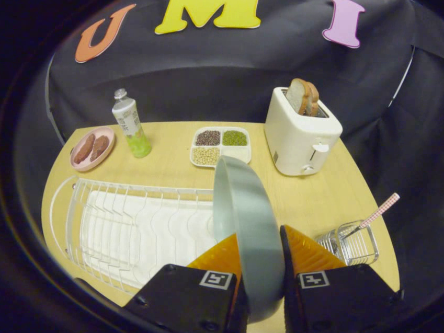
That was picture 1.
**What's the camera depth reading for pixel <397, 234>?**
approximately 417mm

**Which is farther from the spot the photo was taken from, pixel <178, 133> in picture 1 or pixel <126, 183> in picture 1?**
pixel <178, 133> in picture 1

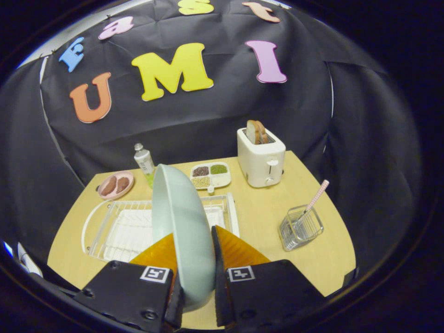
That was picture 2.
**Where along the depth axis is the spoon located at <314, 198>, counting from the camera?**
approximately 303mm

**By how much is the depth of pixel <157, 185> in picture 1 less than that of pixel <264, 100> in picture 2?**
280mm

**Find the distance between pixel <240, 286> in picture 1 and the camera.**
approximately 64mm

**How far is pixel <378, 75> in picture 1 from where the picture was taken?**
approximately 377mm

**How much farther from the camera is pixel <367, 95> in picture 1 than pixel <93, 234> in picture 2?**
156mm

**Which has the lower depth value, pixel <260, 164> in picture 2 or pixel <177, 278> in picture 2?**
pixel <177, 278> in picture 2

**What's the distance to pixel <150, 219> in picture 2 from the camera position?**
approximately 406mm

